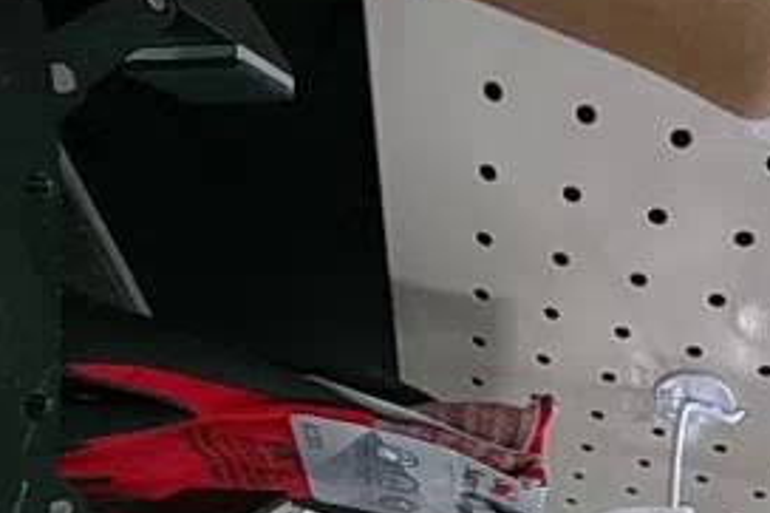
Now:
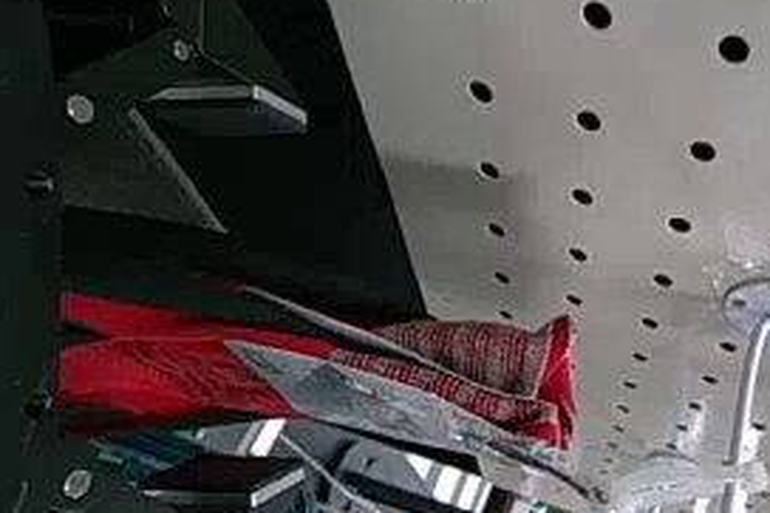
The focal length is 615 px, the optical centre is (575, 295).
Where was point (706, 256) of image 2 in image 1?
[641, 356]
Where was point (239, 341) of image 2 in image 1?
[303, 416]
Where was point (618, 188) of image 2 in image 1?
[578, 306]
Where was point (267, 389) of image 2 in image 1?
[295, 468]
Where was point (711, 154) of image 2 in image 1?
[644, 281]
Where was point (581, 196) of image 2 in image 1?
[550, 313]
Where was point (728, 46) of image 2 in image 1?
[654, 215]
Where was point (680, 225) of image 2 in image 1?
[623, 333]
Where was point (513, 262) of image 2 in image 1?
[489, 367]
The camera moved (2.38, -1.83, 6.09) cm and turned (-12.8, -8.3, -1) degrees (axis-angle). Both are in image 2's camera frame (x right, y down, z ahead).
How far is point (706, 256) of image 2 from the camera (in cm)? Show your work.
Same point in image 1: (641, 356)
Lens distortion: small
Without the rotation = (641, 356) rotated by (12.8, 8.3, 1) degrees = (734, 220)
Parallax in y = 220 - 256 = -36 px
Pixels from centre = 220 - 295 = -75 px
Depth = (focal length * move down - pixels from centre * move ahead) / parallax = (615 * (-1.83) - (-75) * 6.09) / (-36) = (-1125.45 - (-456.75)) / (-36) = -668.7 / (-36) = 18.6 cm
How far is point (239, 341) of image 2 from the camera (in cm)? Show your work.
Same point in image 1: (303, 416)
Lens distortion: small
Without the rotation = (303, 416) rotated by (12.8, 8.3, 1) degrees = (407, 271)
Parallax in x = 407 - 239 = 168 px
Pixels from centre = 407 - 575 = -168 px
Depth = (focal length * move right - pixels from centre * move ahead) / parallax = (615 * 2.38 - (-168) * 6.09) / 168 = (1463.7 - (-1023.12)) / 168 = 2486.82 / 168 = 14.8 cm
